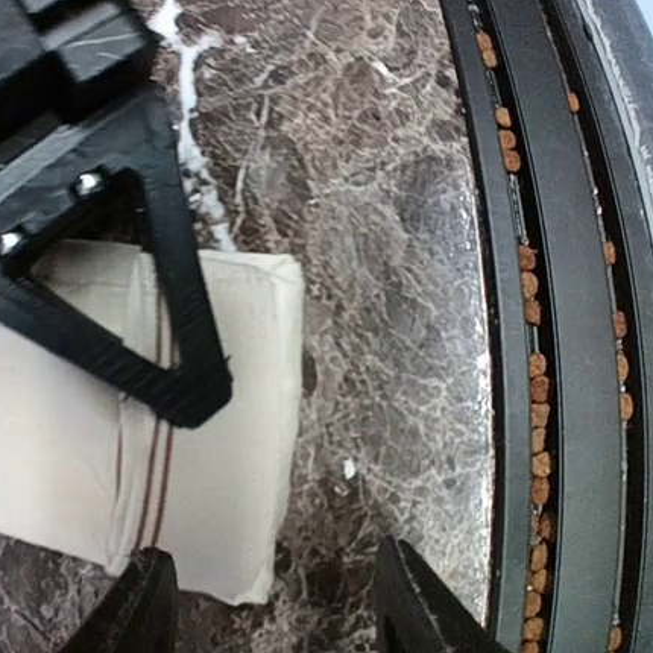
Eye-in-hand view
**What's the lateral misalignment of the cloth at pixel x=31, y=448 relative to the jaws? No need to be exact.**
Left: 8 centimeters

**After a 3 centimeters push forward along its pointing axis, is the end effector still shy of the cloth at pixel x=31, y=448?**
Yes

